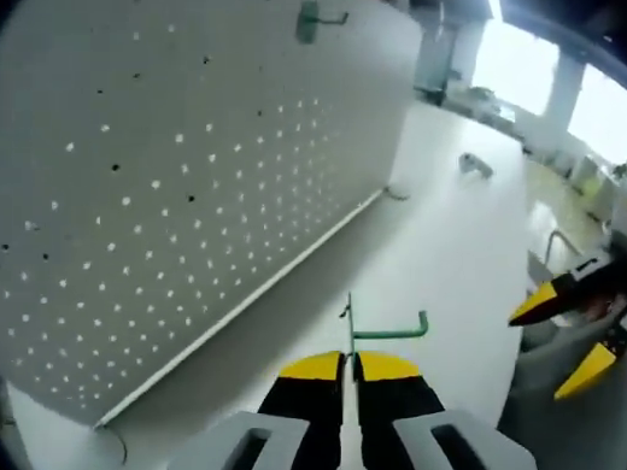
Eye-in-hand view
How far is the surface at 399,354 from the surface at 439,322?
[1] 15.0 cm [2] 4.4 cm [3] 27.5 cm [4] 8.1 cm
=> [4] 8.1 cm
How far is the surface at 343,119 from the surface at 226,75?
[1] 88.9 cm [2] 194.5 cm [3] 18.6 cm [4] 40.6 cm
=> [3] 18.6 cm
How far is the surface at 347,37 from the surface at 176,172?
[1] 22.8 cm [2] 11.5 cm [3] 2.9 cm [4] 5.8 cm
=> [1] 22.8 cm
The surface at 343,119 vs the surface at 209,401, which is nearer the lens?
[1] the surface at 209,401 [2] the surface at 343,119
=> [1] the surface at 209,401
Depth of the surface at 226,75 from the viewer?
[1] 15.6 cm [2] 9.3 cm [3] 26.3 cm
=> [1] 15.6 cm
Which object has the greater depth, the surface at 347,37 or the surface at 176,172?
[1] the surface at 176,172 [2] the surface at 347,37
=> [2] the surface at 347,37
